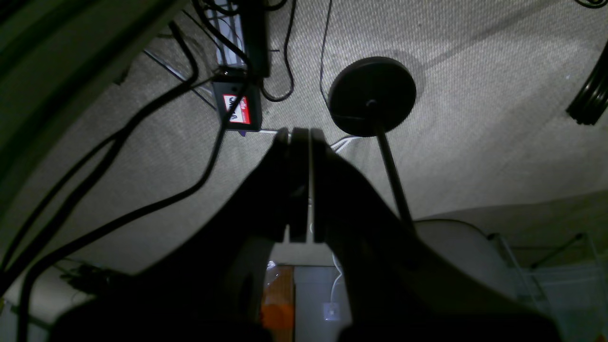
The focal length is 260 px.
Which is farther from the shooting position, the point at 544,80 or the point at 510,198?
the point at 510,198

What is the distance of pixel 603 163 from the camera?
31.50 inches

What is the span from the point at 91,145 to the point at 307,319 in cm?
124.4

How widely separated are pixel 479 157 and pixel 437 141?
16.5 centimetres

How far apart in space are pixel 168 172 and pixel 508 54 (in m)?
0.951

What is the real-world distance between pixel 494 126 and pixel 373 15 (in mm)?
463

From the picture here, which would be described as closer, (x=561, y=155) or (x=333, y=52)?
(x=333, y=52)

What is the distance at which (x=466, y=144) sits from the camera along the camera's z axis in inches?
29.48

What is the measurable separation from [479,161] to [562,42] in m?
0.354

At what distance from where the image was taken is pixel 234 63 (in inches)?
22.00

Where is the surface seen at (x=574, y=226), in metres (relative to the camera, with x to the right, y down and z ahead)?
(1.148, 0.236, 1.091)

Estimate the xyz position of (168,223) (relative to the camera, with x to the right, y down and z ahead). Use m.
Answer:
(-0.543, 0.209, 1.039)

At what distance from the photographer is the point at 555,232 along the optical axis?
112.6 cm

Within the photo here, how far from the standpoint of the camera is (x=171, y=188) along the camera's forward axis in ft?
2.908

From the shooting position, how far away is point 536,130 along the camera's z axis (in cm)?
70.8

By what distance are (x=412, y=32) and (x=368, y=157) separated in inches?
13.84

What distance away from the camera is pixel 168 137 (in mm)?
727

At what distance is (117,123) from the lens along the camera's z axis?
0.686 meters

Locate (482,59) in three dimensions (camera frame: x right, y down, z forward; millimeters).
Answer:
(392, -246, 568)

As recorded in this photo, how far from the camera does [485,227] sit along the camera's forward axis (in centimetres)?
108.6

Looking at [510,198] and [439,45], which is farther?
[510,198]
